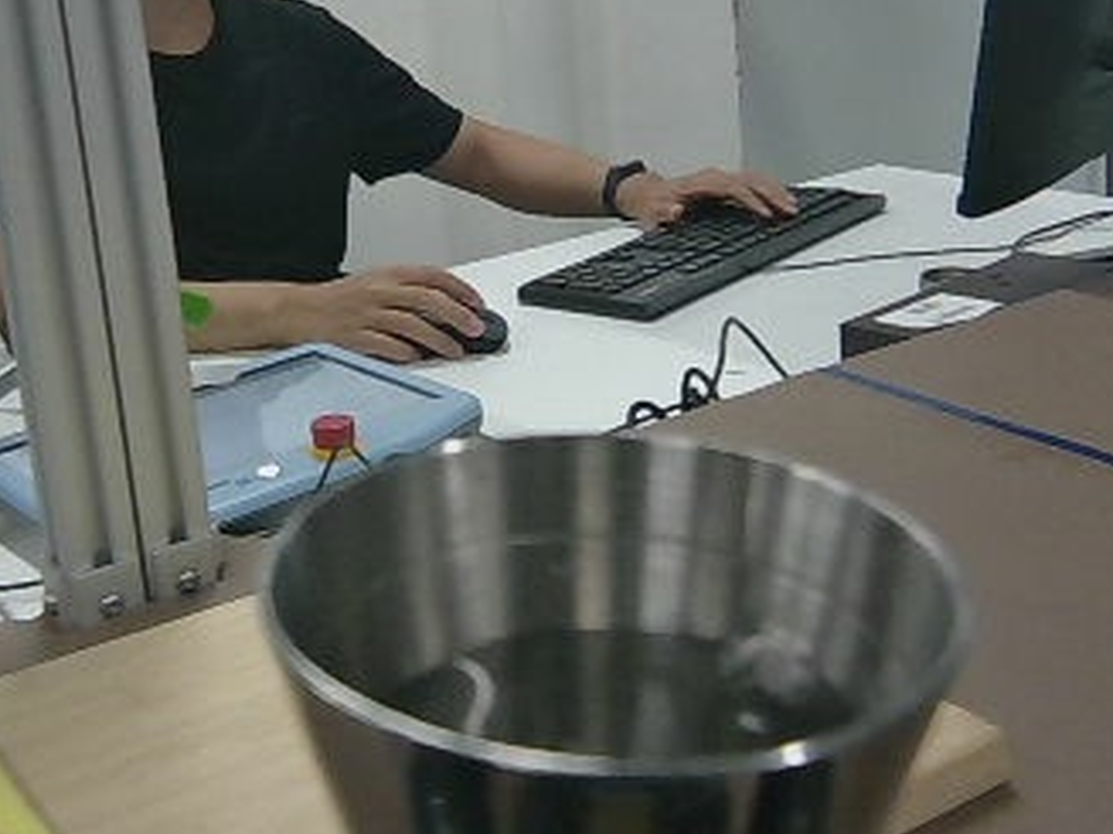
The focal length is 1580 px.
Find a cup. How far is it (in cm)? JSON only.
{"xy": [614, 685], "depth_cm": 17.0}
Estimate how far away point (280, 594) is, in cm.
14.9
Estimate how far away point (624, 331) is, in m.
1.309
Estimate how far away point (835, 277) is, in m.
1.414
